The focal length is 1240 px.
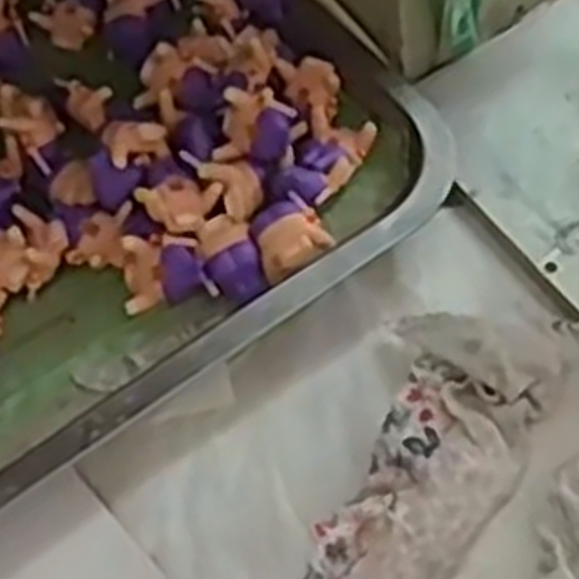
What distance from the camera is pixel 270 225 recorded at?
0.44 metres

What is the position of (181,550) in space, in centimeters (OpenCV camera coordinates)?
(-3.5, 8.6, 41.0)

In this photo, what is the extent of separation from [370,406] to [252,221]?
0.08m

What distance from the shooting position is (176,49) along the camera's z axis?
1.591 ft

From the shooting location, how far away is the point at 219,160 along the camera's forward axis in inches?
17.86

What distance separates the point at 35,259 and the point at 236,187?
7.4cm

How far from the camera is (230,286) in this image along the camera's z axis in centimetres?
43.9

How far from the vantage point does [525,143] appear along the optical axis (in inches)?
18.71

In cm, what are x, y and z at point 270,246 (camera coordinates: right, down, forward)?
(-0.6, -1.5, 43.6)

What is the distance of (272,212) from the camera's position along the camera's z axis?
43.9 centimetres

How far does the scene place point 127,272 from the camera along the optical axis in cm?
44.7

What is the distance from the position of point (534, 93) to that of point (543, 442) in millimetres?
149

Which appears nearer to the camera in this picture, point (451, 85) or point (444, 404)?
point (444, 404)

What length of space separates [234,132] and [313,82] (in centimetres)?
4.4

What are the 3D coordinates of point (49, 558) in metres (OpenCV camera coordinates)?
(-0.078, 0.088, 0.412)

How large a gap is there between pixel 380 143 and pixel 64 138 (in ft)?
0.39

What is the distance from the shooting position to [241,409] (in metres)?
0.44

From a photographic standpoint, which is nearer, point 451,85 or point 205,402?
point 205,402

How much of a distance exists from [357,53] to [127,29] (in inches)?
3.67

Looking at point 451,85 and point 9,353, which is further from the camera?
point 451,85

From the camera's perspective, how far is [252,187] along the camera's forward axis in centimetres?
44.8
